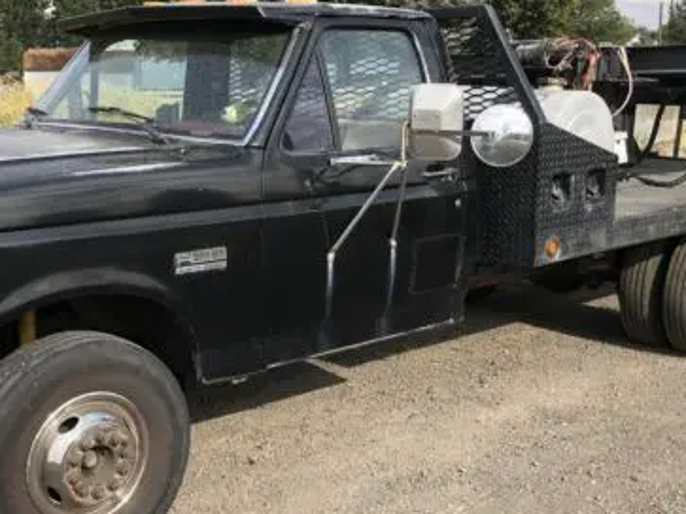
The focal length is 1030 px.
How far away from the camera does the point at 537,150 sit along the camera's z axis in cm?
486

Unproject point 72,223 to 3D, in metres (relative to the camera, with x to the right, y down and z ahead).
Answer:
(-0.92, -0.11, 3.48)

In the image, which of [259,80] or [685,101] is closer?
[259,80]

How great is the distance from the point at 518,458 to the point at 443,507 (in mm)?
675

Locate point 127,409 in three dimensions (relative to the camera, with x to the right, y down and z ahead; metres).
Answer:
(-0.77, 0.54, 3.63)

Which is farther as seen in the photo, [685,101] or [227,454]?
[685,101]

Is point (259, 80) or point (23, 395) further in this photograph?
point (259, 80)

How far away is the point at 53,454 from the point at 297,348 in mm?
1192

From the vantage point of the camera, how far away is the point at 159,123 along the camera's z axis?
438cm

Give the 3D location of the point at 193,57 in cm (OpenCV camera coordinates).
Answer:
(-64, -86, 443)

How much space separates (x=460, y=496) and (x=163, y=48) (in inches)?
92.3

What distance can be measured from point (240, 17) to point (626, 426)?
279 cm

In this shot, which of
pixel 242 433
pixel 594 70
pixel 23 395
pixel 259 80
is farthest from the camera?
pixel 594 70

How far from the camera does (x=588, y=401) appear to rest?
5.63 metres

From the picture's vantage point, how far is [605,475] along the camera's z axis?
4622 mm

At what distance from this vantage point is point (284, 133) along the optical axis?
13.7 feet

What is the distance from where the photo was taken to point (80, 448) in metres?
3.50

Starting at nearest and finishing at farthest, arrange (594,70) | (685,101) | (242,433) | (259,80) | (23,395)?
(23,395)
(259,80)
(242,433)
(594,70)
(685,101)

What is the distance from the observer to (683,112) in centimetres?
811

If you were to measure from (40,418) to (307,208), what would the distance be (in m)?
1.40

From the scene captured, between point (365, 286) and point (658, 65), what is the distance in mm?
3305

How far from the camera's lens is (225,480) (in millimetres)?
4483

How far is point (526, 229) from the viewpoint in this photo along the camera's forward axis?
4.94 meters
